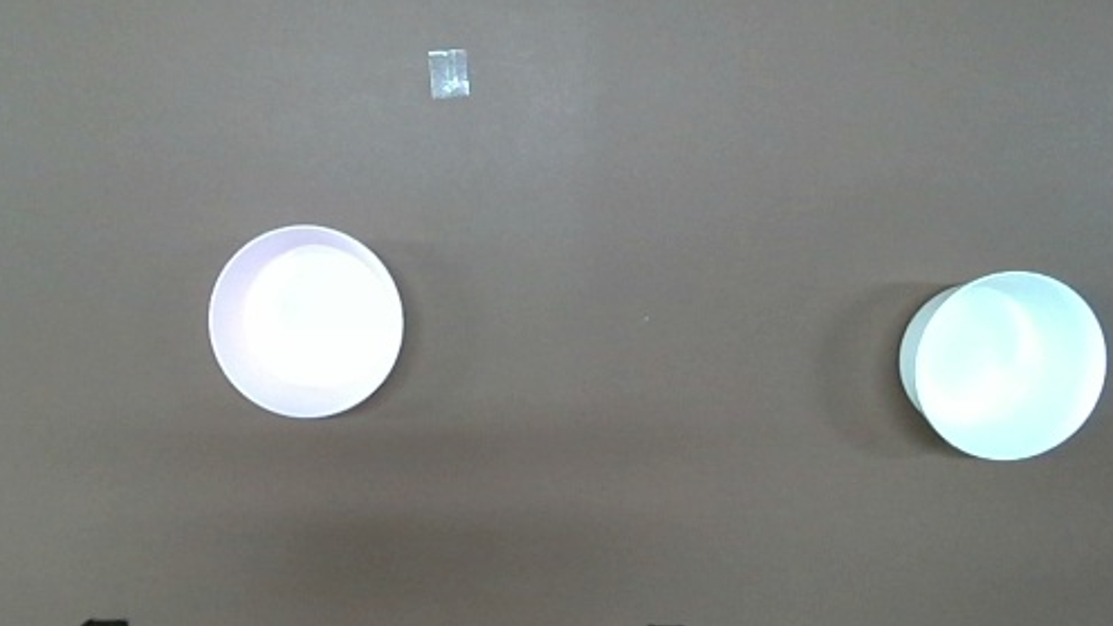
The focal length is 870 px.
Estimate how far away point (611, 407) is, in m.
0.571
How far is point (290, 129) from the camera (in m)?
0.550
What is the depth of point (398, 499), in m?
0.576
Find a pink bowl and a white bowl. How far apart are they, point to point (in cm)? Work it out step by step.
Pink bowl: pixel (308, 324), depth ≈ 55.9 cm
White bowl: pixel (1006, 369), depth ≈ 56.8 cm
Difference in the image plane ≈ 45.8 cm
Depth difference = 56.8 - 55.9 = 0.9 cm
Total distance = √(difference in the image plane² + depth difference²) = √(45.8² + 0.9²) = 45.8 cm
